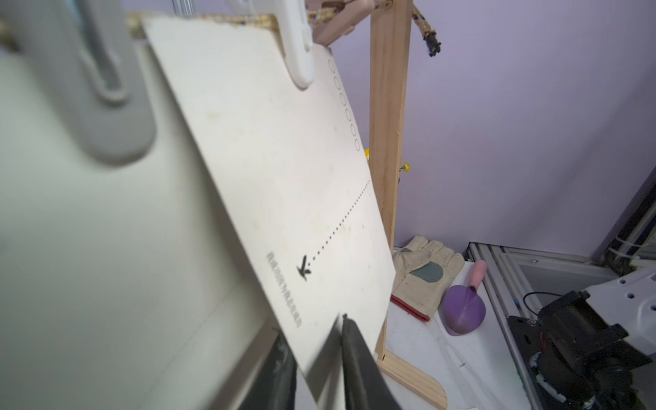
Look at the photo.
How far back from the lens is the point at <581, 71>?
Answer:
421mm from the camera.
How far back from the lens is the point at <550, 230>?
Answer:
569mm from the camera.
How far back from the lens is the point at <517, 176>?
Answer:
529mm from the camera.
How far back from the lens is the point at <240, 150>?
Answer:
67mm from the camera.
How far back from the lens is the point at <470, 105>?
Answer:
487mm from the camera.
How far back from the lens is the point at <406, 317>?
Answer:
455mm from the camera.
